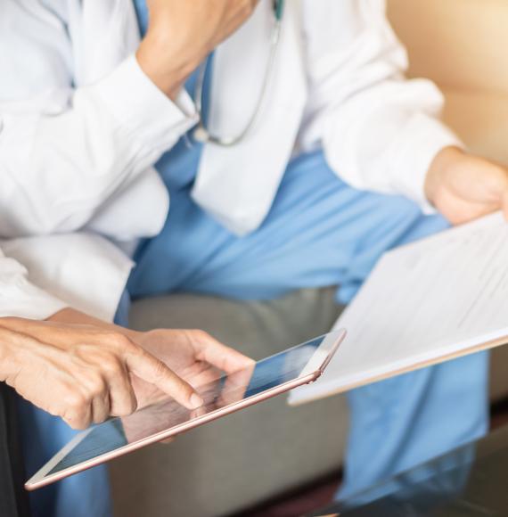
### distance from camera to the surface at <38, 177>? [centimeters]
About 108.2 cm.

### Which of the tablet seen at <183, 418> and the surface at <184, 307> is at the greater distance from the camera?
The surface at <184, 307>.

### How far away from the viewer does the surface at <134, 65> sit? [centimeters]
About 107.4 cm.

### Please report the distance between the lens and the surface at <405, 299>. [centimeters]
About 111.2 cm.

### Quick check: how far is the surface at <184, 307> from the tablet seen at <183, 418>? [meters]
About 0.418 m.

